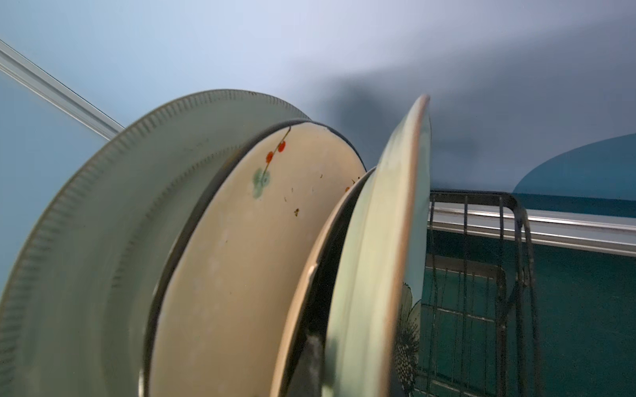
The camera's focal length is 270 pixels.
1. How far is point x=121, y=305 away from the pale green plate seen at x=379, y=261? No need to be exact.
Around 105 mm
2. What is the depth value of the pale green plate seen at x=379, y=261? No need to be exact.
Around 71 mm
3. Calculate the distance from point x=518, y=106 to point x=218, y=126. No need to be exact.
Around 264 mm
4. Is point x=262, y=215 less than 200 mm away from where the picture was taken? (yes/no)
Yes
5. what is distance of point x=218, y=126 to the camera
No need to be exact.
Around 137 mm
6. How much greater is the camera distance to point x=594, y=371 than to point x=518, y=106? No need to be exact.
Around 42 mm
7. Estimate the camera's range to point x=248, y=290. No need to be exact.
Around 127 mm
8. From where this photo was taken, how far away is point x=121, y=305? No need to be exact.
Around 111 mm
